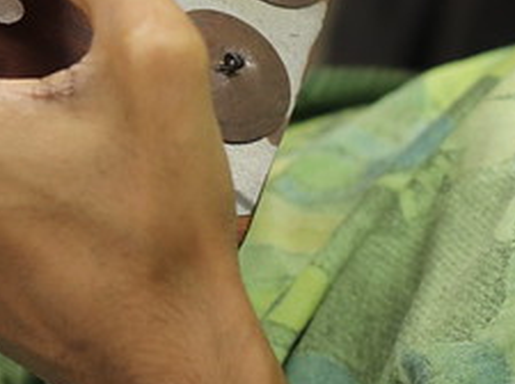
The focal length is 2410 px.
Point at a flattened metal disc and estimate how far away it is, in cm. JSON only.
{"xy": [243, 78], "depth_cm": 69.9}
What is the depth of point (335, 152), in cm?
80.4
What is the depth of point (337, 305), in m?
0.732
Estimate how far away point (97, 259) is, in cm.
65.2
